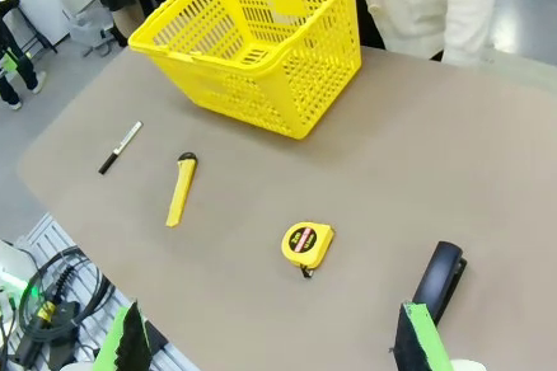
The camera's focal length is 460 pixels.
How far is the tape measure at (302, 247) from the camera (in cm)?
59.0
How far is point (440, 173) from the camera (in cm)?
59.0
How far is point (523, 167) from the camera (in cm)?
52.6
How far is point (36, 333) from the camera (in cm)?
69.7
